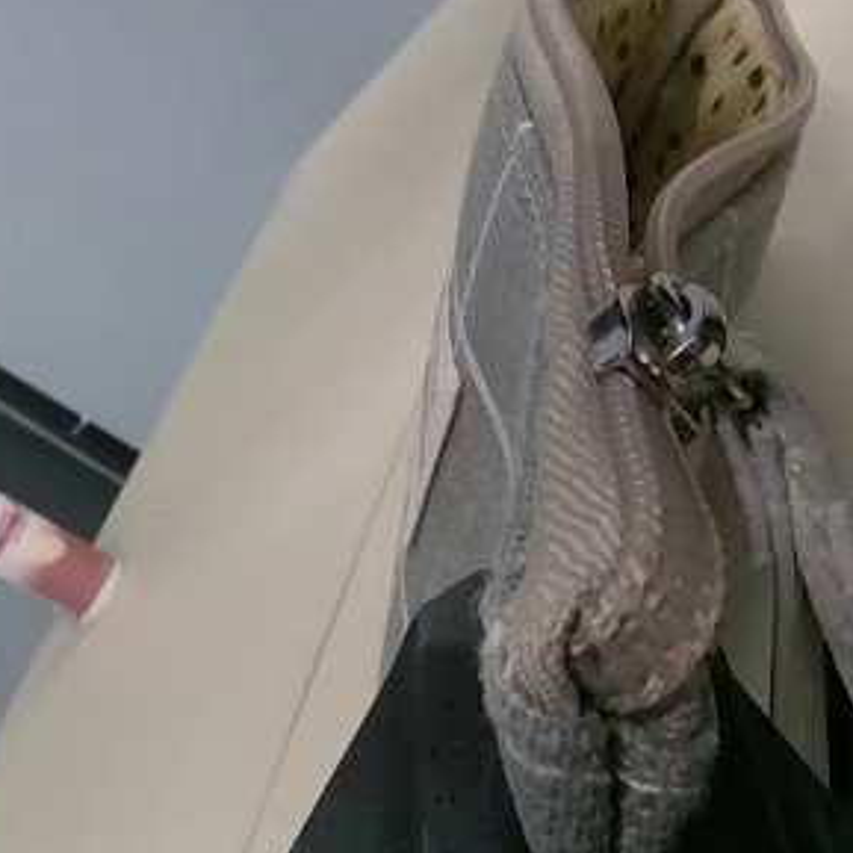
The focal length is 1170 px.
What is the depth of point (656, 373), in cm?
8.2
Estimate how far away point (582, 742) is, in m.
0.062
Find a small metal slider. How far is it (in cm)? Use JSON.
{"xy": [656, 335], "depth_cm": 8.3}
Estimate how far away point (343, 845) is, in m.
0.065
